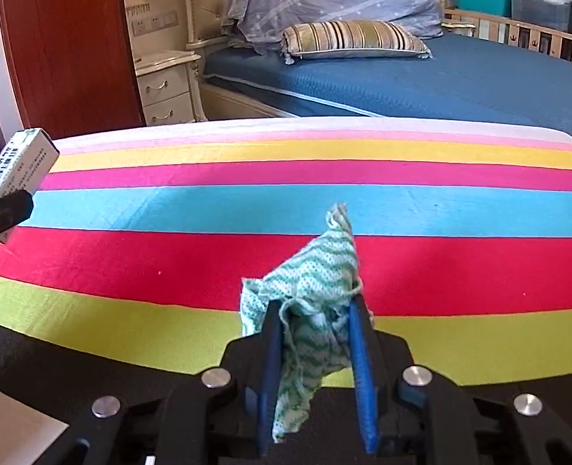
distance from the crumpled green-and-white cloth located at x=313, y=304 to point x=308, y=273? Round it. Answer in a sentence.
Answer:
The direct distance between the crumpled green-and-white cloth located at x=313, y=304 and point x=308, y=273 works out to 1 cm.
Identify whichever of point x=123, y=90 and point x=308, y=273 lies farther from the camera. Answer in a sentence.
Answer:
From the camera's viewpoint, the farther of point x=123, y=90 and point x=308, y=273 is point x=123, y=90.
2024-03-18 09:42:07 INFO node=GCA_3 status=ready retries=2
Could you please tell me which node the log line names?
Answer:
GCA_3
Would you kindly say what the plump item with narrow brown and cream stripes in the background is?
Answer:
A pillow
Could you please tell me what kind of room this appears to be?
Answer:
A bedroom
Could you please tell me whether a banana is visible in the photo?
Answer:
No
Given point x=462, y=340 and the crumpled green-and-white cloth located at x=313, y=304, return the one closer to the camera. Answer in a sentence.
Answer:
Depth-wise, of point x=462, y=340 and the crumpled green-and-white cloth located at x=313, y=304, the nearer is the crumpled green-and-white cloth located at x=313, y=304.
